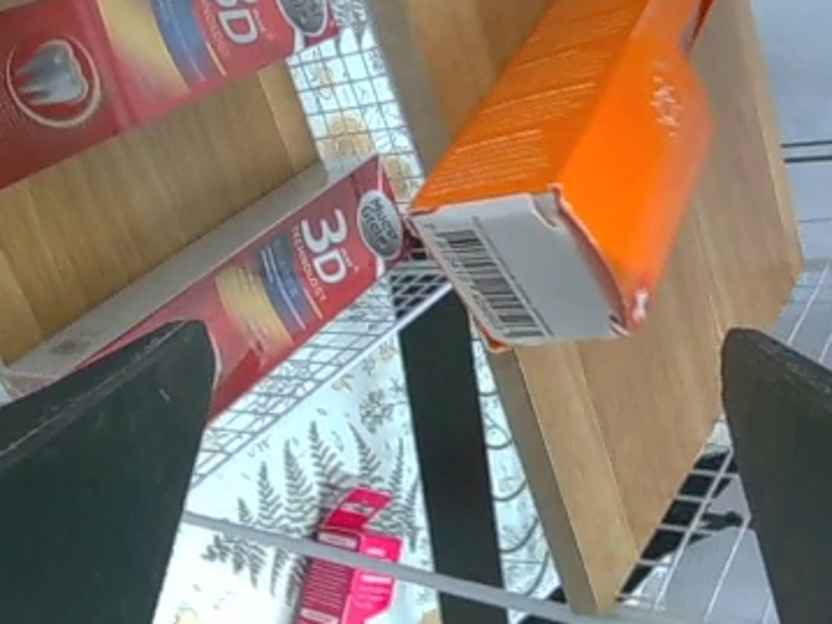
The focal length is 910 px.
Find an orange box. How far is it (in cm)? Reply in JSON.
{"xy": [594, 126], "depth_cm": 15.4}
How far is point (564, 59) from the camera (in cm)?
17.9
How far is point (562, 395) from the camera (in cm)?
20.2
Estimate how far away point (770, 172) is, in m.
0.32
